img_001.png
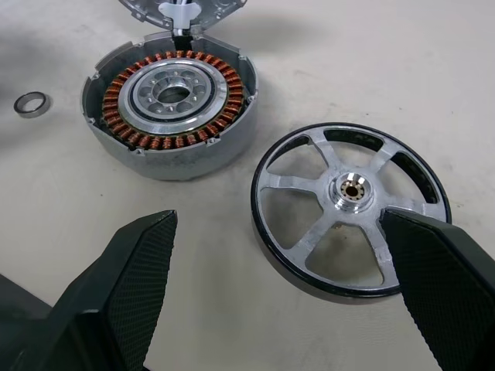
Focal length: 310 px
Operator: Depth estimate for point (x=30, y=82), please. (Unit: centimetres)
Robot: 21.3
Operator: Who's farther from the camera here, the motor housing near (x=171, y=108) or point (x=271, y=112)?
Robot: point (x=271, y=112)
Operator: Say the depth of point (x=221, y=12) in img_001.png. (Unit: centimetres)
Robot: 17.9
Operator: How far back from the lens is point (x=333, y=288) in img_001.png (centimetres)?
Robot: 12.0
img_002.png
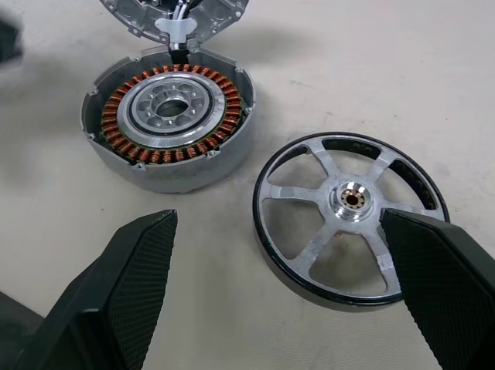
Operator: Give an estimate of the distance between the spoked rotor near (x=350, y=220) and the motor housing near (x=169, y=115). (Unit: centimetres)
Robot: 11.4
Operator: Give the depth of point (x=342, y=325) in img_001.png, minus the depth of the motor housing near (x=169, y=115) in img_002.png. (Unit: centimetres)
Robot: -4.3
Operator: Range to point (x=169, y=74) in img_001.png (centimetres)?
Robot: 18.0
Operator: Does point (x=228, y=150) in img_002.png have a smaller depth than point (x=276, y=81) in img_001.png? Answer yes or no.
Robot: yes
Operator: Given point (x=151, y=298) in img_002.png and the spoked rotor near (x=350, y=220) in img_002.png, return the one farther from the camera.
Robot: spoked rotor near (x=350, y=220) in img_002.png
